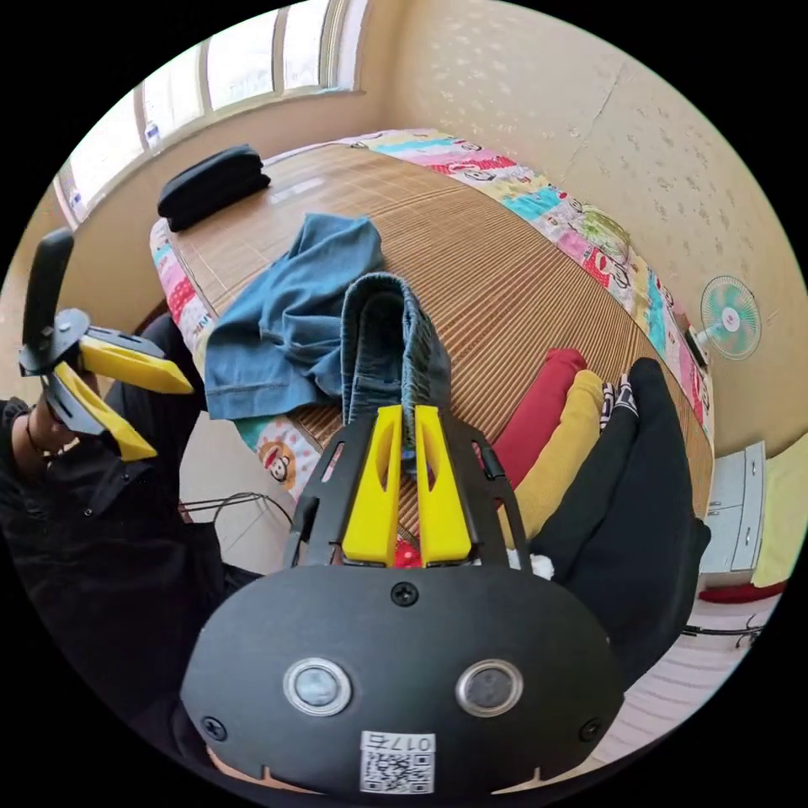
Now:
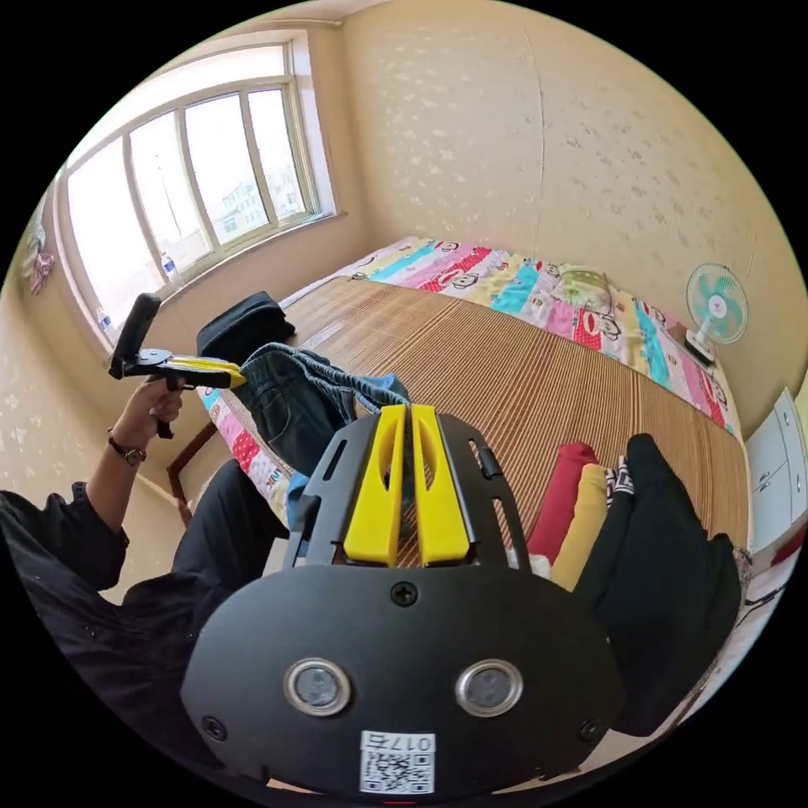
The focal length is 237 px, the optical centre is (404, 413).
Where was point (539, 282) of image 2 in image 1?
[558, 207]
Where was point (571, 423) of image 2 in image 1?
[564, 334]
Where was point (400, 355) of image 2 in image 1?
[385, 213]
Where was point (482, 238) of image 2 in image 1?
[510, 150]
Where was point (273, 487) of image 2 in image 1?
[200, 336]
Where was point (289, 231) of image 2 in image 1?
[293, 98]
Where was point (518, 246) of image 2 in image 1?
[547, 168]
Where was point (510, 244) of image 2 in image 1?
[538, 164]
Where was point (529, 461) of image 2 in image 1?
[513, 353]
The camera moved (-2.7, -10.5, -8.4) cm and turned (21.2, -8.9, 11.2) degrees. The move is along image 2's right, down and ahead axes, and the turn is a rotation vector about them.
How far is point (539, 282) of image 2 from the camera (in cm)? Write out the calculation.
Match in image 1: (558, 207)
Lens distortion: too large to triangulate
Depth by eye: about 97.6 cm
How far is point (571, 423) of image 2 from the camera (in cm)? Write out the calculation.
Match in image 1: (564, 334)
Lens distortion: too large to triangulate
Depth by eye: about 49.7 cm
